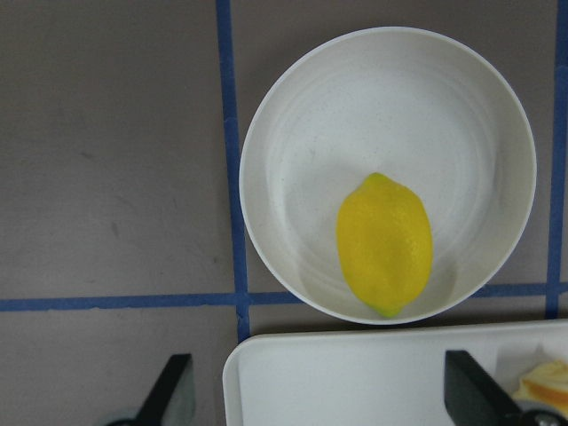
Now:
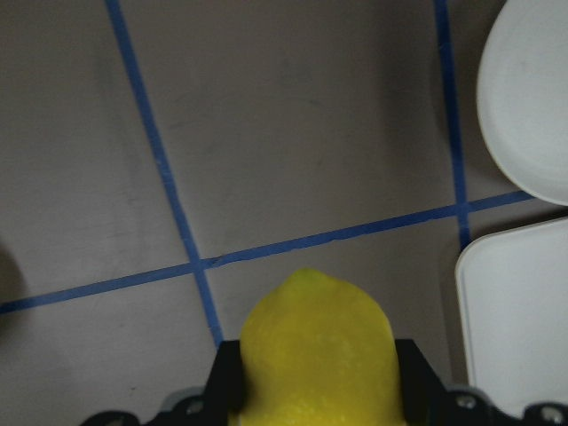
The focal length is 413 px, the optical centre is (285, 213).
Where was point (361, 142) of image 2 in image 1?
[133, 206]
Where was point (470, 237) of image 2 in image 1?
[250, 333]
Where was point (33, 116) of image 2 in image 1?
out of view
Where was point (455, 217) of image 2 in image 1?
[233, 308]
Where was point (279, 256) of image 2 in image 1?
[34, 313]
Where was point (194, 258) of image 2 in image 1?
out of view
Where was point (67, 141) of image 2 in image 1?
out of view
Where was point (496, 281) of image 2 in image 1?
[278, 392]
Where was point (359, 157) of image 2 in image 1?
[130, 222]
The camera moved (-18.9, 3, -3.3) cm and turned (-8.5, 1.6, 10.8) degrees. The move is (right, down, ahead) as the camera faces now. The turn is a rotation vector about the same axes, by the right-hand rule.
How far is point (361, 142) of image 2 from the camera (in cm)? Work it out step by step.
Same point in image 1: (133, 206)
Lens distortion: small
With the camera's turn undone = (133, 206) rotated by (8.5, -1.6, -10.8) degrees = (114, 175)
Shift in x = 114 - 361 = -247 px
Pixels from centre = 114 - 285 = -171 px
Depth = (focal length × move right - pixels from centre × move ahead) / shift = (413 × (-18.9) - (-171) × (-3.3)) / (-247) = (-7805.7 - 564.3) / (-247) = -8370 / (-247) = 33.9 cm
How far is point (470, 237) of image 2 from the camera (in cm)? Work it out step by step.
Same point in image 1: (250, 333)
Lens distortion: small
With the camera's turn undone = (250, 333) rotated by (8.5, -1.6, -10.8) degrees = (256, 275)
Shift in x = 256 - 470 = -214 px
Pixels from centre = 256 - 285 = -29 px
Depth = (focal length × move right - pixels from centre × move ahead) / shift = (413 × (-18.9) - (-29) × (-3.3)) / (-214) = (-7805.7 - 95.7) / (-214) = -7901.4 / (-214) = 36.9 cm
